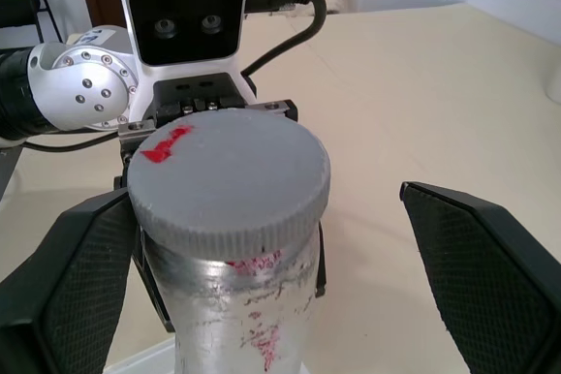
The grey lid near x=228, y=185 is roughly 4.6 centimeters across.
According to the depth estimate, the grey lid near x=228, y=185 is 8.5 centimeters from the camera.
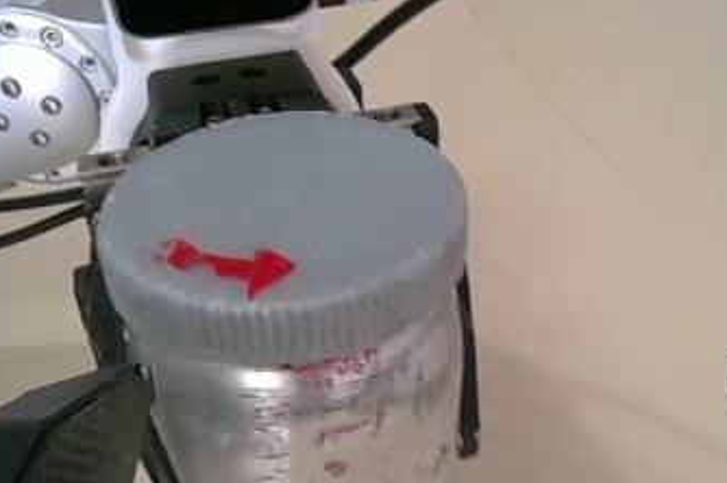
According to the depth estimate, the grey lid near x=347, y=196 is 10.9 centimeters from the camera.
